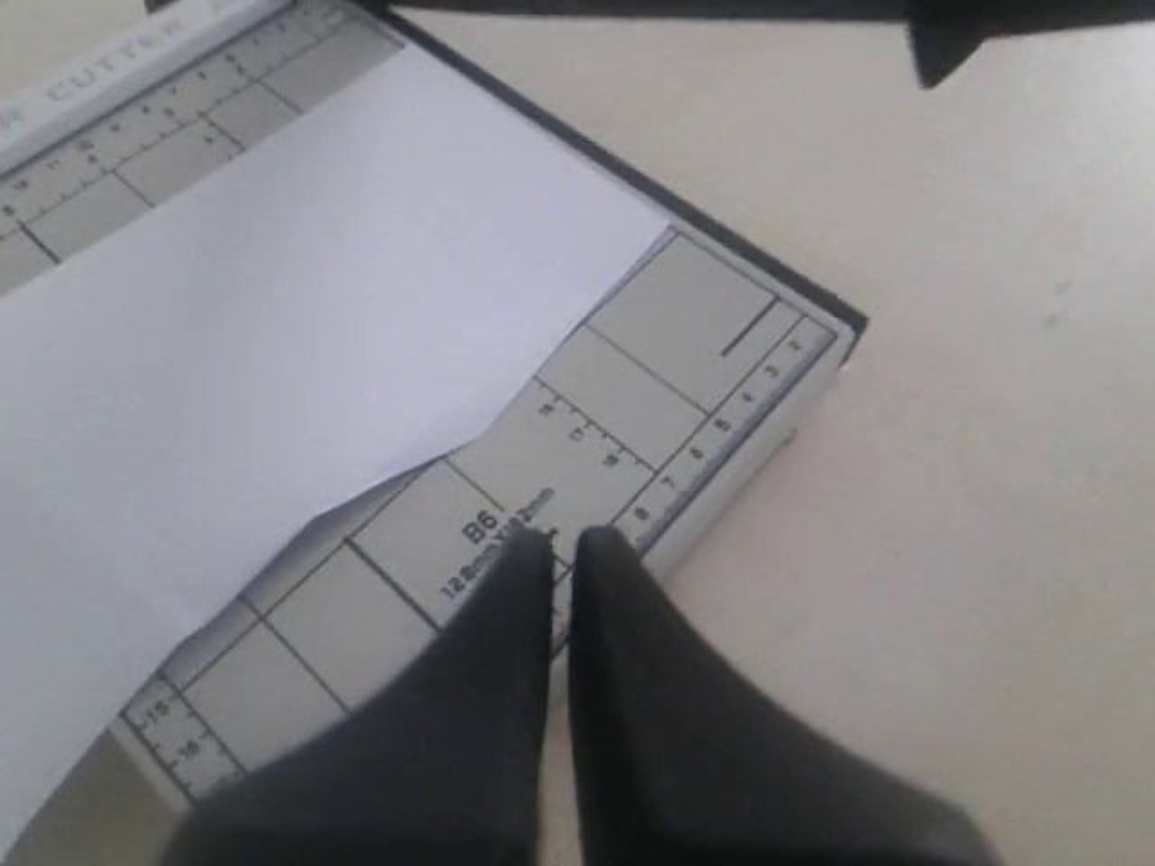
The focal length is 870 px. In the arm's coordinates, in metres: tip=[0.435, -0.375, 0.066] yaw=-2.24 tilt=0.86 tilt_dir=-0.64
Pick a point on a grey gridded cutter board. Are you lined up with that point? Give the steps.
Grey gridded cutter board: pixel (692, 374)
Spot straight below the gripper: (560, 680)
Gap right in the picture ≈ 0.031 m
Gap up in the picture ≈ 0.073 m
Picture right, in the arm's axes = (cos(yaw), sin(yaw)) = (cos(-2.24), sin(-2.24)) = (-0.620, -0.784)
Picture up, in the arm's axes = (-sin(yaw), cos(yaw)) = (0.784, -0.620)
Move = gap right × picture right + gap up × picture up = 0.031 × (-0.620, -0.784) + 0.073 × (0.784, -0.620) = (0.038, -0.070) m
Goal = tip + move = (0.435, -0.375) + (0.038, -0.070) = (0.473, -0.445) m
Distance to move = √(0.038² + (-0.070)²) = 0.080 m
Lined up (within 0.02 m)? 0.080 ≥ 0.02, so no
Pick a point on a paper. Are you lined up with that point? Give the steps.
Paper: pixel (327, 314)
Spot straight below the gripper: (560, 680)
Gap right in the picture ≈ -0.060 m
Gap up in the picture ≈ 0.089 m
Picture right, in the arm's axes = (cos(yaw), sin(yaw)) = (cos(-2.24), sin(-2.24)) = (-0.620, -0.784)
Picture up, in the arm's axes = (-sin(yaw), cos(yaw)) = (0.784, -0.620)
Move = gap right × picture right + gap up × picture up = -0.060 × (-0.620, -0.784) + 0.089 × (0.784, -0.620) = (0.107, -0.008) m
Goal = tip + move = (0.435, -0.375) + (0.107, -0.008) = (0.542, -0.383) m
Distance to move = √(0.107² + (-0.008)²) = 0.107 m
Lined up (within 0.02 m)? 0.107 ≥ 0.02, so no
